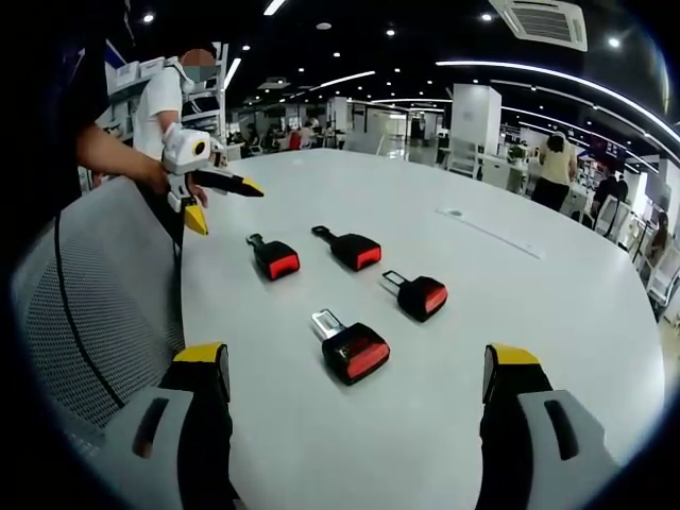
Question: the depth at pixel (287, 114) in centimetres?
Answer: The camera depth at pixel (287, 114) is 590.9 cm.

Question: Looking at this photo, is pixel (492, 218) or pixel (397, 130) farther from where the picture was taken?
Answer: Depth comparison of pixel (492, 218) and pixel (397, 130): the farther is pixel (397, 130).

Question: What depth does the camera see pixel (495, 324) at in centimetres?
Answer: Along the camera's viewing axis, pixel (495, 324) is 23.8 cm out.

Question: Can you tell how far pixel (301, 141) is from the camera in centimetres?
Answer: In this image, the depth of pixel (301, 141) is roughly 476.9 cm.

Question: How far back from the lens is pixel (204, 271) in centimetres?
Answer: The estimated depth of pixel (204, 271) from the camera is 32.5 cm.

